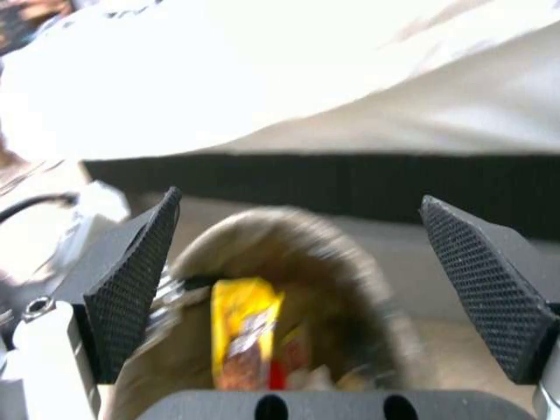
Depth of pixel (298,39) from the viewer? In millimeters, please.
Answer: Somewhere near 322 millimeters.
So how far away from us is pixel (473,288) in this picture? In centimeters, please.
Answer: I'd estimate 9.4 centimeters.
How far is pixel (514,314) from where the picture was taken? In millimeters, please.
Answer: It's 78 millimeters away.
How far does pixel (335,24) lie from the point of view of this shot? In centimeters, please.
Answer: Depth: 30.6 centimeters.
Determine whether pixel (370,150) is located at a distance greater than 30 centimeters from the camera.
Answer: Yep
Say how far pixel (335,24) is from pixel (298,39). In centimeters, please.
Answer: roughly 4.2 centimeters
